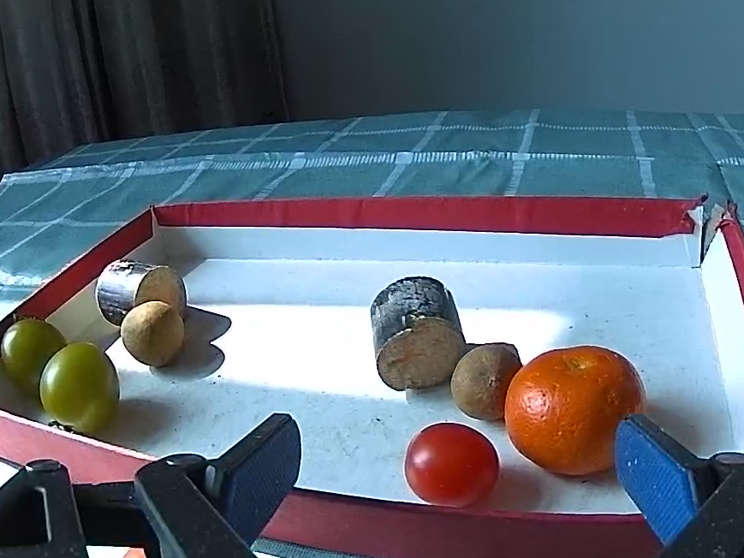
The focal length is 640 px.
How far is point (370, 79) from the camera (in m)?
1.268
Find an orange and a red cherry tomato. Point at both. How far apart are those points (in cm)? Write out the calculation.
Orange: pixel (568, 402), depth ≈ 18.4 cm
Red cherry tomato: pixel (449, 464), depth ≈ 18.0 cm
Gap across the image ≈ 3.9 cm
Depth gap = 18.4 - 18.0 = 0.4 cm
Distance = √(gap across the image² + depth gap²) = √(3.9² + 0.4²) = 3.9 cm
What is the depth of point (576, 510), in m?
0.184
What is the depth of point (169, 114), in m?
1.080
